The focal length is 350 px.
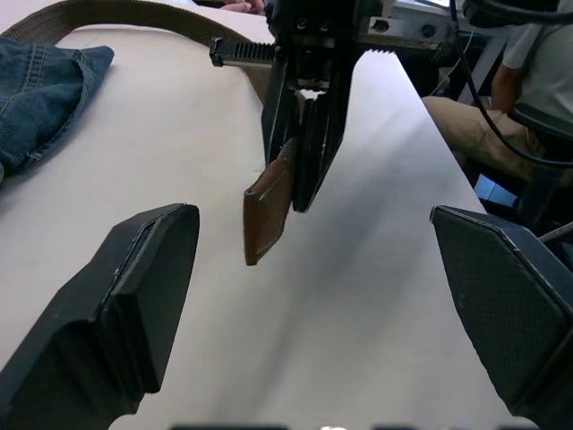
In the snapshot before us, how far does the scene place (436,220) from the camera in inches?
3.96

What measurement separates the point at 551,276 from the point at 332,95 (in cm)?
11.2

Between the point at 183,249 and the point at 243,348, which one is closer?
the point at 183,249

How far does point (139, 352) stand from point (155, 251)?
1.9cm

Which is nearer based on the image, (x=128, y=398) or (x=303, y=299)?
(x=128, y=398)

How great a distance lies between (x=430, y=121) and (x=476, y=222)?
11.96 inches

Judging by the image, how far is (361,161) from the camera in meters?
0.275

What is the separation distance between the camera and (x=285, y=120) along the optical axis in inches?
6.05

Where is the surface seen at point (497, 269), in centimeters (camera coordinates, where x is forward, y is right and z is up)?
(7.2, 4.4, -1.2)

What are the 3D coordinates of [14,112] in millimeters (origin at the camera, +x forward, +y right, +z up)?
(225, -177, 65)

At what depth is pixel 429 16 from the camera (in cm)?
15.4

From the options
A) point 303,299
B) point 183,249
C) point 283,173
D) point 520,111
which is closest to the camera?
point 183,249

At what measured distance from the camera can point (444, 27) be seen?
0.155 metres

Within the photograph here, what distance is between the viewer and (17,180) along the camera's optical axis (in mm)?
205

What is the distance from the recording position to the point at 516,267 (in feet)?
0.220

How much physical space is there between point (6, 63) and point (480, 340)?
378mm

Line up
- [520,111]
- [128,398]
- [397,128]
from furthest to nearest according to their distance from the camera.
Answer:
[520,111] > [397,128] > [128,398]

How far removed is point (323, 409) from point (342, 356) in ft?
0.077

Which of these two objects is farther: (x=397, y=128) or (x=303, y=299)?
(x=397, y=128)

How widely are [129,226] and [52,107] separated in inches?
9.62

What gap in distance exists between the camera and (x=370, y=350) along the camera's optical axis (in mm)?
151

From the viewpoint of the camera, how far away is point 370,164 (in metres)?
0.273

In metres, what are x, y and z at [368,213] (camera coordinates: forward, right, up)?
(0.222, 0.052, -0.001)
